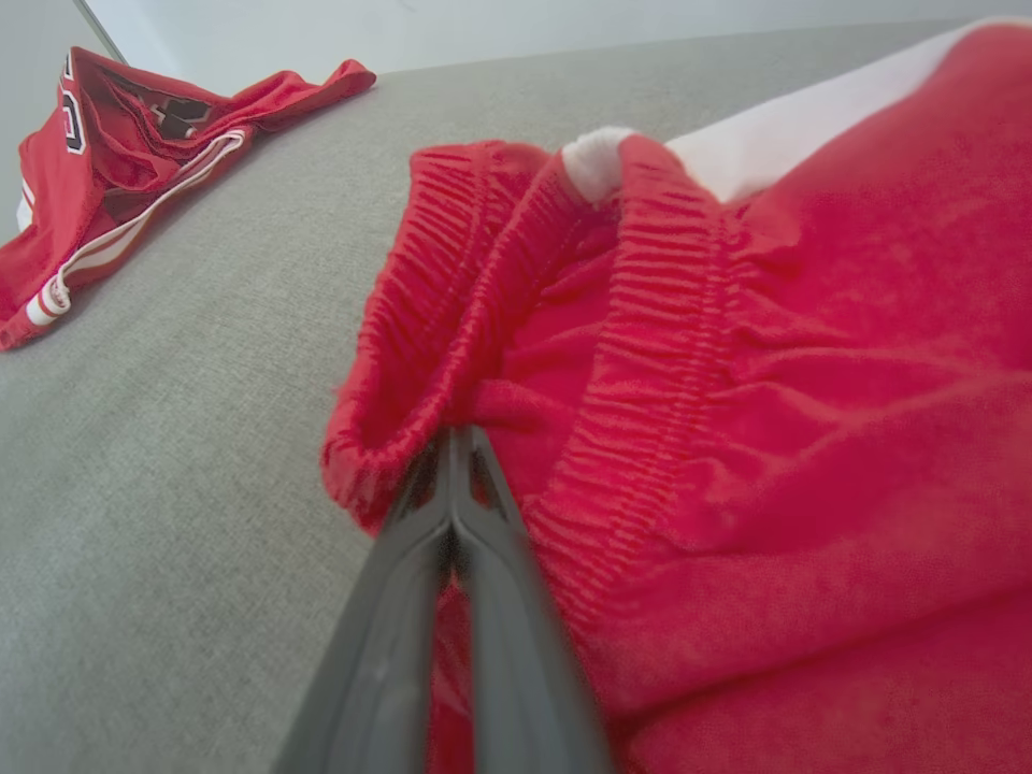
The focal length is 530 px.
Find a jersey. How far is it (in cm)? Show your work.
Position in the image: (139, 152)
Edge pixels: (65, 61), (174, 205)
Size in pixels = √((174 - 65)² + (205 - 61)²) = 181 px
True size ≈ 10.0 cm
Depth = focal length · true size / size in pixels = 530 · 10.0 / 181 = 29.3 cm
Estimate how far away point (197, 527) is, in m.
0.14
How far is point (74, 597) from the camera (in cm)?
14.5
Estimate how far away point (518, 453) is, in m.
0.10
